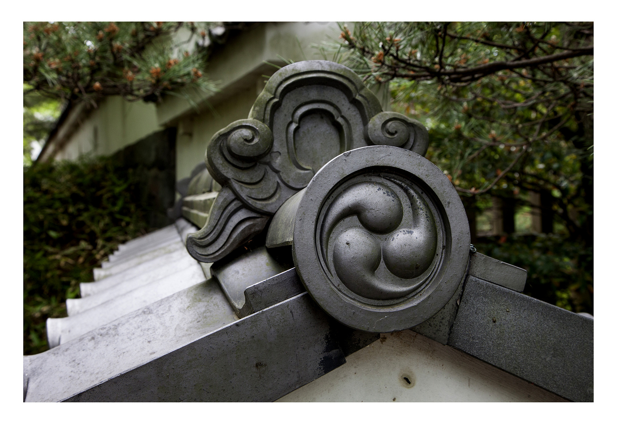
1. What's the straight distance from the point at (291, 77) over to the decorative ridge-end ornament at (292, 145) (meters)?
roughly 0.078 meters
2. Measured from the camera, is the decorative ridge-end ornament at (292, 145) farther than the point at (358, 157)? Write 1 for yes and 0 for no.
1
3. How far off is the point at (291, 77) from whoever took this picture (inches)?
roughly 22.5 inches
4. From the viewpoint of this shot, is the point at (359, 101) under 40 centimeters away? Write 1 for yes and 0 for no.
0
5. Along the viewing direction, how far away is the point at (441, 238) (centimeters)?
roughly 47.3 centimeters
